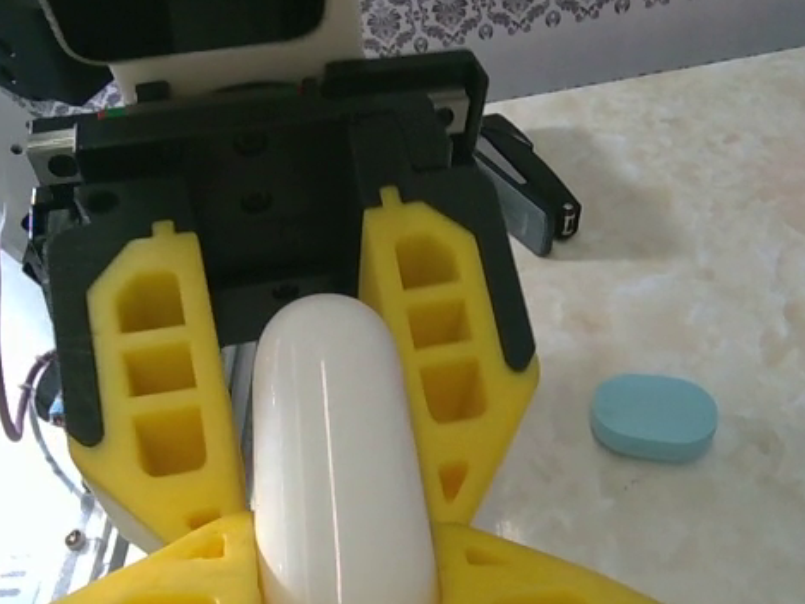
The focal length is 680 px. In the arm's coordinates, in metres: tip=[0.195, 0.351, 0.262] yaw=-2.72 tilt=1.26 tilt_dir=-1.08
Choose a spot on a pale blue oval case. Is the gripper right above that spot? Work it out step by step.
Pale blue oval case: pixel (656, 416)
Spot straight below the gripper: (332, 560)
Gap right in the picture ~ 0.120 m
Gap up in the picture ~ 0.162 m
Picture right, in the arm's axes = (cos(yaw), sin(yaw)) = (cos(-2.72), sin(-2.72)) = (-0.912, -0.409)
Picture up, in the arm's axes = (-sin(yaw), cos(yaw)) = (0.409, -0.912)
Move = gap right * picture right + gap up * picture up = 0.120 * (-0.912, -0.409) + 0.162 * (0.409, -0.912) = (-0.043, -0.197) m
Goal = tip + move = (0.195, 0.351) + (-0.043, -0.197) = (0.152, 0.154) m
Length of the move = sqrt((-0.043)**2 + (-0.197)**2) = 0.202 m
Lined up (within 0.02 m)? 0.202 >= 0.02, so no
